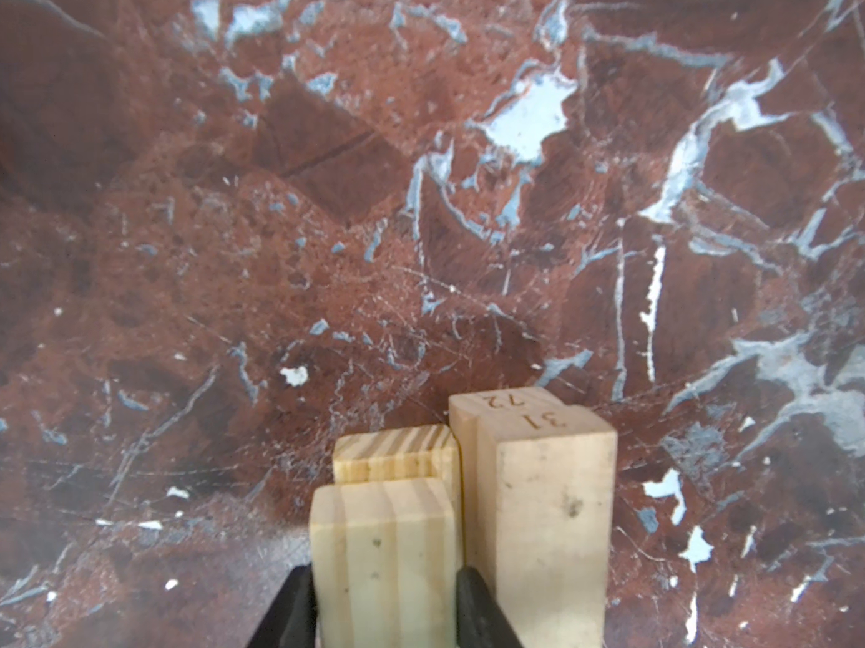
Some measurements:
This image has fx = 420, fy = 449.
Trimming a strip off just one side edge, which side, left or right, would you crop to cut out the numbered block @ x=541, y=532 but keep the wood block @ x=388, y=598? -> right
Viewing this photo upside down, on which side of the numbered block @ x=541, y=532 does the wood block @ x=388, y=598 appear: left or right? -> right
